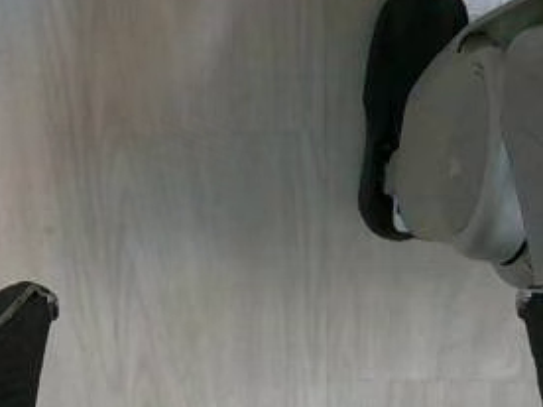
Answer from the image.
If I'm looking through this camera, how far away is the spot at column 138, row 378? Report lengths in centimetres. Leave out the unit.
71.4
Check which of the spot at column 439, row 26 and the spot at column 115, row 299 is farther from the camera.
spot at column 115, row 299
Which sits closer to the camera, the spot at column 506, row 398 or the spot at column 333, row 50, in this frame?
spot at column 333, row 50
What's the distance from my viewpoint to the spot at column 343, row 170? Report lengths in centimetres. Leave out the unit.
63.4
Please report the distance between the lens and the spot at column 382, row 248. Report lengths in centimetres. Leave out the unit.
65.8
